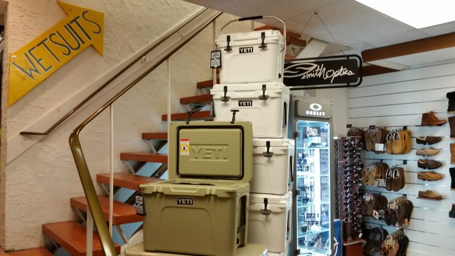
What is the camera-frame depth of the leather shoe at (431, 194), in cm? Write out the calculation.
Edges: (418, 193), (442, 195)
Real size parallel to the image plane ≈ 34.6 cm
Apparent size = sqrt((442 - 418)^2 + (195 - 193)^2) = 24 px
Focal length ≈ 350 px
Distance = focal length * real size / apparent size = 350 * 34.6 / 24 = 504.6 cm
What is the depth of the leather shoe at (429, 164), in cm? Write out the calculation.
Edges: (417, 163), (442, 165)
Real size parallel to the image plane ≈ 37.4 cm
Apparent size = sqrt((442 - 417)^2 + (165 - 163)^2) = 25 px
Distance = focal length * real size / apparent size = 350 * 37.4 / 25 = 523.6 cm
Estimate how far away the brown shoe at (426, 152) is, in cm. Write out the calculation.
Edges: (415, 152), (439, 152)
Real size parallel to the image plane ≈ 35.0 cm
Apparent size = 439 - 415 = 24 px
Distance = focal length * real size / apparent size = 350 * 35.0 / 24 = 510.4 cm
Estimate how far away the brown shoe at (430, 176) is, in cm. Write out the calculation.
Edges: (417, 175), (443, 177)
Real size parallel to the image plane ≈ 37.7 cm
Apparent size = sqrt((443 - 417)^2 + (177 - 175)^2) = 26 px
Distance = focal length * real size / apparent size = 350 * 37.7 / 26 = 507.5 cm
